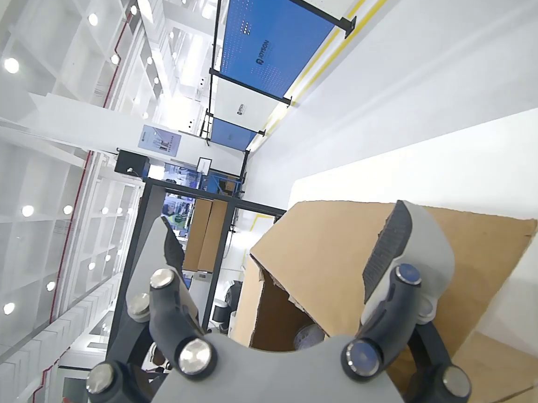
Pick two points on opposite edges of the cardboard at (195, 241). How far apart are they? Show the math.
Actual size ≈ 27.9 cm
Edges: (189, 270), (204, 199)
Size in the image = √((204 − 189)² + (270 − 199)²) = 73 px
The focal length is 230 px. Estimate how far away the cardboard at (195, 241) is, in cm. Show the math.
Distance from the camera = focal length × actual size ÷ size in the image = 230 × 27.9 ÷ 73 = 87.9 cm
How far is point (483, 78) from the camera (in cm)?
80.0
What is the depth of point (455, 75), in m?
0.919
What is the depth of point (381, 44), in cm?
149.8
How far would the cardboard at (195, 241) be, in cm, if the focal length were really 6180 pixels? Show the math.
Distance from the camera = focal length × actual size ÷ size in the image = 6180 × 27.9 ÷ 73 = 2361.9 cm
